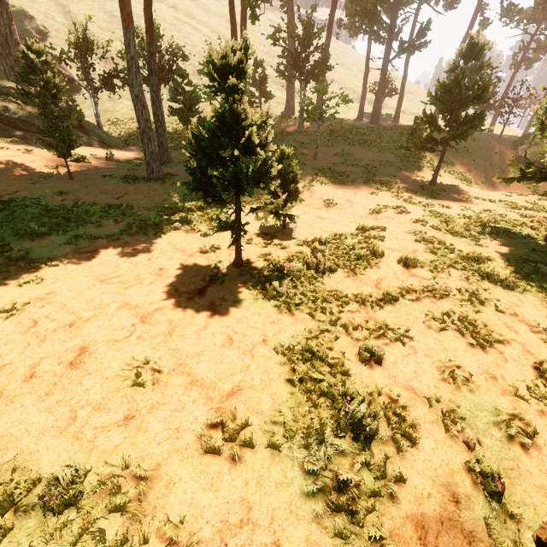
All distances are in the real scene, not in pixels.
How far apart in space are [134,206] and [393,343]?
1425 cm

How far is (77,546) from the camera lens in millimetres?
2943

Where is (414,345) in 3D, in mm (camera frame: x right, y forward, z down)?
(3345, 6508, 1718)

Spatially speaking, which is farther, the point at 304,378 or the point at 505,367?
the point at 505,367

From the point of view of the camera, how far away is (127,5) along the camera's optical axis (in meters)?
14.1

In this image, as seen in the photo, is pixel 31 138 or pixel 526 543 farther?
pixel 31 138

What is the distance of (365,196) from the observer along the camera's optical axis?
1734cm

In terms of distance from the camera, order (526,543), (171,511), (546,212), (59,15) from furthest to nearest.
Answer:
(59,15), (546,212), (526,543), (171,511)

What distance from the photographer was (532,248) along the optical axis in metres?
11.0

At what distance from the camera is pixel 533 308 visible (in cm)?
797

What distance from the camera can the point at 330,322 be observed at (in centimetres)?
702

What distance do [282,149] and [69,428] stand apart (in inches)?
434

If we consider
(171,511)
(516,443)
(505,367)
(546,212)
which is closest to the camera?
(171,511)

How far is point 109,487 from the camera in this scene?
11.4 ft

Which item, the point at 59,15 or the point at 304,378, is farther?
the point at 59,15

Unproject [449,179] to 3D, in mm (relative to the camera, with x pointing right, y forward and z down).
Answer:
(14852, 23016, -7876)

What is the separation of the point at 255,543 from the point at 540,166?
37.8 meters

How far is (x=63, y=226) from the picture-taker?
11805mm

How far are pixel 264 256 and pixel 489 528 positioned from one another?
8488 millimetres

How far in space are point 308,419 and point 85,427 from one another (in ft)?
11.4

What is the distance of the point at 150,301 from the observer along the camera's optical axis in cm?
714

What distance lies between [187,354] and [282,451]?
267cm

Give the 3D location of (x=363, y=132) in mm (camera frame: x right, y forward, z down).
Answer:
(9659, 29297, -15152)
